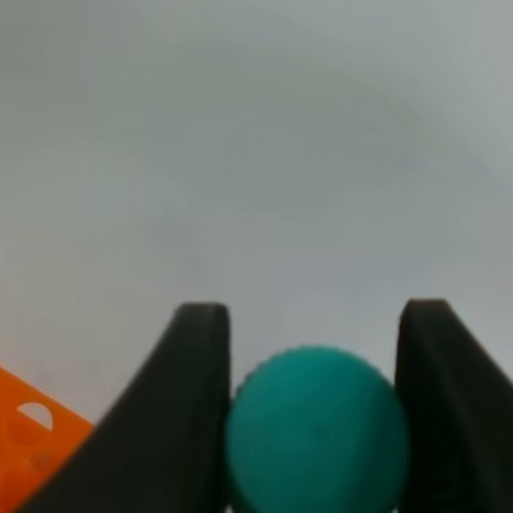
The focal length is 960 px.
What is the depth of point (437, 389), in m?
0.098
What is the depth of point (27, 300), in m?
0.414
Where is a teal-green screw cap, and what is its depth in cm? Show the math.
Location: (316, 426)
Edge pixels: (227, 430), (407, 430)
Span in pixels = 407 − 227 = 180 px
Real span ≈ 2.0 cm
Distance = focal length × real span / span in pixels = 960 × 2.0 / 180 = 10.7 cm
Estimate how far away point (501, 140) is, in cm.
50.2
